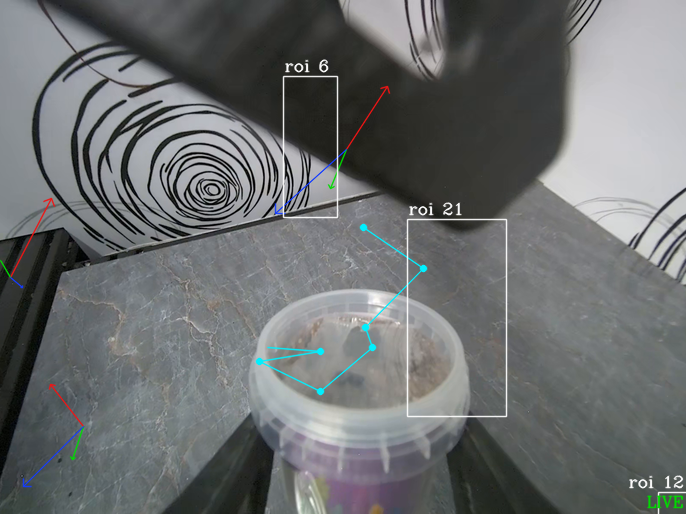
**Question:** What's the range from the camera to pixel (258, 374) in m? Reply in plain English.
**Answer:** Somewhere near 0.084 m.

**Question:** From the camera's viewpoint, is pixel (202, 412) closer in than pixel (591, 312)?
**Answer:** Yes

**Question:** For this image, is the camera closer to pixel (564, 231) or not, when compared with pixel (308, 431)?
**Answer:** No

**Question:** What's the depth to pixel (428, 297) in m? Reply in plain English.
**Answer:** Depth: 0.332 m.

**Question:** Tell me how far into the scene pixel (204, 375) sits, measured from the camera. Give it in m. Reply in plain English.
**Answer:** I'd estimate 0.273 m.

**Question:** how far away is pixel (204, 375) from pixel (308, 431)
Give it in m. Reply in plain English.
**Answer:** About 0.244 m, straight-line.

